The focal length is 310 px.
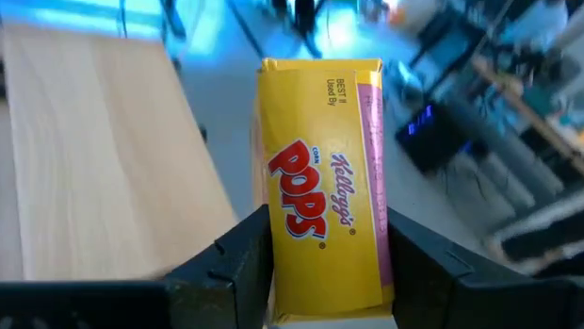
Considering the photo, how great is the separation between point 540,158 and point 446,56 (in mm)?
1427

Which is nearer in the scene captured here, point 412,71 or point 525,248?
point 525,248

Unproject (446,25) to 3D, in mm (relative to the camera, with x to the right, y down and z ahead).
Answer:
(1654, -1478, 3206)

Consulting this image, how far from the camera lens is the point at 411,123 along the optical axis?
8.852 ft

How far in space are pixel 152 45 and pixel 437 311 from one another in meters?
0.552

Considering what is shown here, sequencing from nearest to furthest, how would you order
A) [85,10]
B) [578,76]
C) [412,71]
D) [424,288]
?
[424,288], [85,10], [578,76], [412,71]

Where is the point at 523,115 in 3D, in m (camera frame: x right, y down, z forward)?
(1.924, -0.408, 2.482)

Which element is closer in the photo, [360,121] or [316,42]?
[360,121]

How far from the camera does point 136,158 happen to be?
14.30 inches

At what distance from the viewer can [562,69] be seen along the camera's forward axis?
2.546 meters

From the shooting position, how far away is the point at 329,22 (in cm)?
365.3

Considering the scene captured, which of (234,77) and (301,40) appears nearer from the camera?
(234,77)

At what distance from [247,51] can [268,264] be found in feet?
8.912

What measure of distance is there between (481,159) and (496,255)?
0.910 metres

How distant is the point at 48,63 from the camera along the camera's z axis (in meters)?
0.389

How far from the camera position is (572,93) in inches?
99.47

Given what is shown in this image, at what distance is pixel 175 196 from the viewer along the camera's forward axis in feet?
1.172

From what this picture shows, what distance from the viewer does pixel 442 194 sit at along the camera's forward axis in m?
2.574

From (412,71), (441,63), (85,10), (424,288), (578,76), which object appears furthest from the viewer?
(412,71)

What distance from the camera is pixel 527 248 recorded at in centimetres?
240.3

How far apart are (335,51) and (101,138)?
10.472 feet

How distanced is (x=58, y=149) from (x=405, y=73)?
3.736 meters

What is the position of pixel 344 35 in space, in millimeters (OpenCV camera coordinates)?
(623, -1533, 3617)
